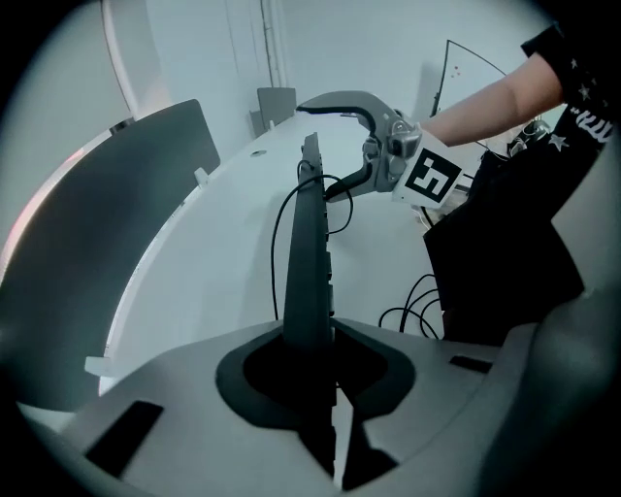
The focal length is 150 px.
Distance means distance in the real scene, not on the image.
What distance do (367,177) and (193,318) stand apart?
1.055 feet

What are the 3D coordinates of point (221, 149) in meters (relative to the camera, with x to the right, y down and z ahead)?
(-0.378, -0.420, 0.492)

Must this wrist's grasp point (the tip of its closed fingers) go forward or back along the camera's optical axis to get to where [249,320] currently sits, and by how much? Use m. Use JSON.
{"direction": "forward", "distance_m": 0.060}

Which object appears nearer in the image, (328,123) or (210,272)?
(210,272)

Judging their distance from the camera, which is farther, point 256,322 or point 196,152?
point 196,152

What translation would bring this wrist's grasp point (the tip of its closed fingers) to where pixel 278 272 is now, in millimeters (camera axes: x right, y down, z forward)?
(-55, -18, 99)

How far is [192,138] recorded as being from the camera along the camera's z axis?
0.282m

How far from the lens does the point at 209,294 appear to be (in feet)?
0.622

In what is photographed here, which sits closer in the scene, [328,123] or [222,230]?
[222,230]

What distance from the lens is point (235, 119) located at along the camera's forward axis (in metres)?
0.530

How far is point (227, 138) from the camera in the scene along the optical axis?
0.512 meters

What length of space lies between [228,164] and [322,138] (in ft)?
1.373

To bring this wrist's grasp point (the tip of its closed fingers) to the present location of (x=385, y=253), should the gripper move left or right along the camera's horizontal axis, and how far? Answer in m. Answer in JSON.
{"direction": "right", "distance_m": 0.111}

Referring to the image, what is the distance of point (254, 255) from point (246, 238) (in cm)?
4.4

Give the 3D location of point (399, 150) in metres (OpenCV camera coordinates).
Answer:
(0.095, -0.106, 0.128)

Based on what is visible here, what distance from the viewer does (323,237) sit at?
4.34 inches

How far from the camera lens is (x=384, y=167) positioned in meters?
0.163

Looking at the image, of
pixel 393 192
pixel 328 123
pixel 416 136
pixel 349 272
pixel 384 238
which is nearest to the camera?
pixel 416 136

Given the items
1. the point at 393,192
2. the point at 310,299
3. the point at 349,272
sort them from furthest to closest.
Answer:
the point at 349,272, the point at 393,192, the point at 310,299

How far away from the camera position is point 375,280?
19.7 centimetres

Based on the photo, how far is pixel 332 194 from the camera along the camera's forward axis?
22.6cm

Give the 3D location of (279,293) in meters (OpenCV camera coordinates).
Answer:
(-0.043, 0.061, 0.191)

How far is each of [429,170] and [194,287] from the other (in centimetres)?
35.7

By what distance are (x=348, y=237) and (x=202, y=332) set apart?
0.266 meters

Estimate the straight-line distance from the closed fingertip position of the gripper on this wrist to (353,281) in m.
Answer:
0.102

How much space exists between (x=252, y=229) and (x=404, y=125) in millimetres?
274

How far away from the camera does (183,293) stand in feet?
0.618
